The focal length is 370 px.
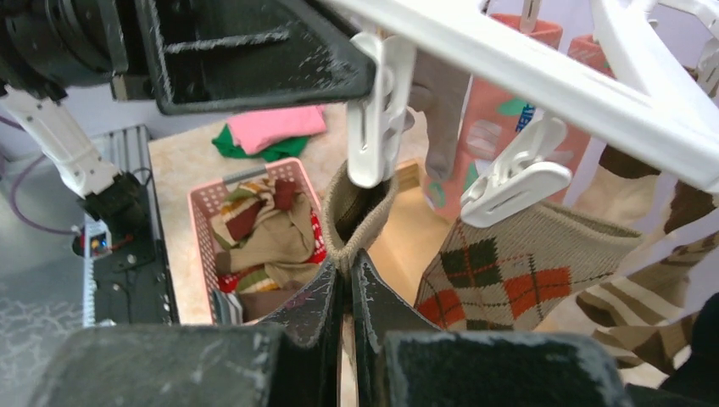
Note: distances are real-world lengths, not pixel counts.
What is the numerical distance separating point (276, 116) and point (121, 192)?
1.094 feet

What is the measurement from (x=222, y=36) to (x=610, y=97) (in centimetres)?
13.2

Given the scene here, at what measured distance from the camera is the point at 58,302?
0.602 metres

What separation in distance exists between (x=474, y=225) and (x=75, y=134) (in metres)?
0.573

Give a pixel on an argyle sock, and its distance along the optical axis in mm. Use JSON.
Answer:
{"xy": [517, 271], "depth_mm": 173}

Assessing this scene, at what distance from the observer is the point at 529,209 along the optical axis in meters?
0.150

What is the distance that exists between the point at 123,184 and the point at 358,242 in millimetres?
616

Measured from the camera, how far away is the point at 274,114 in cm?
79.3

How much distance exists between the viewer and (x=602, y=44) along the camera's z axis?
211 millimetres

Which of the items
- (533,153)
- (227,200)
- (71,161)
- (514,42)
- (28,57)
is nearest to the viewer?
(514,42)

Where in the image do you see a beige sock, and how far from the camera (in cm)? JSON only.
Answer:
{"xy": [360, 212], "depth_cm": 15.1}

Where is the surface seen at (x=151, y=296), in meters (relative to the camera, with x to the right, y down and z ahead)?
(-0.350, 0.151, 0.610)

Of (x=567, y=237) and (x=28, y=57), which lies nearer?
(x=567, y=237)

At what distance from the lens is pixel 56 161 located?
506 mm

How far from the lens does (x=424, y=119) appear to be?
89.3cm

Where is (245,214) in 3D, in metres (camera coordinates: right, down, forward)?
(-0.199, 0.014, 0.639)

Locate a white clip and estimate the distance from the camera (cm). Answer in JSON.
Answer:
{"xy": [373, 127], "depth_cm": 13.0}

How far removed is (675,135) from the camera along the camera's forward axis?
4.05 inches

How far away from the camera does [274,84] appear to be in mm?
135

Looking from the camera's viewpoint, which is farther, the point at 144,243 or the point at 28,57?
the point at 144,243
